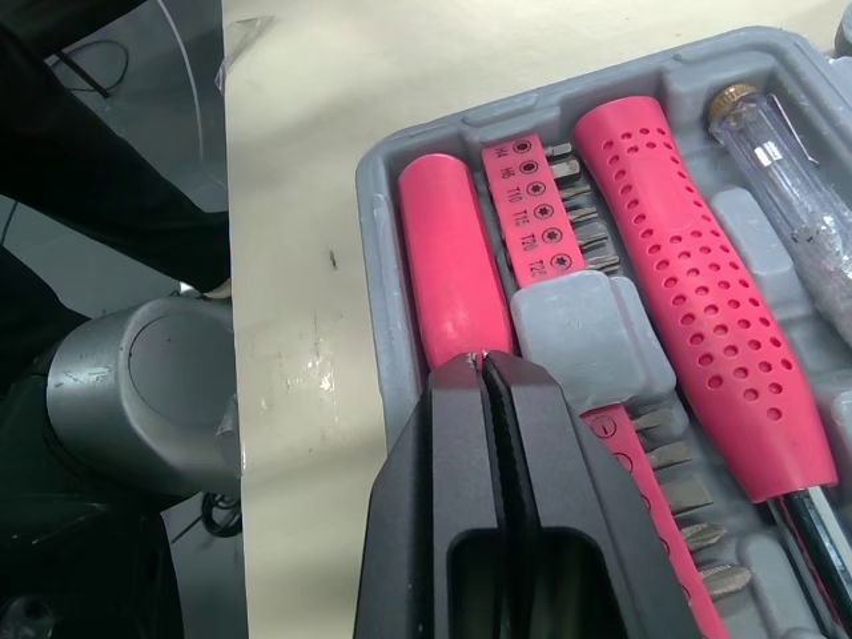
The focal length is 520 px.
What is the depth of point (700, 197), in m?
0.12
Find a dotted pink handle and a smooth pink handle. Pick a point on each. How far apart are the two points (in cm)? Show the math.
Dotted pink handle: at (692, 265), depth: about 11.3 cm
Smooth pink handle: at (451, 252), depth: about 12.4 cm
Offset across the image: about 5.2 cm
Depth offset = 12.4 - 11.3 = 1.1 cm
Straight-line distance = sqrt(offset across the image^2 + depth offset^2) = sqrt(5.2^2 + 1.1^2) = 5.3 cm
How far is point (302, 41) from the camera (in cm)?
22.2
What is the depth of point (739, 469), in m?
0.10
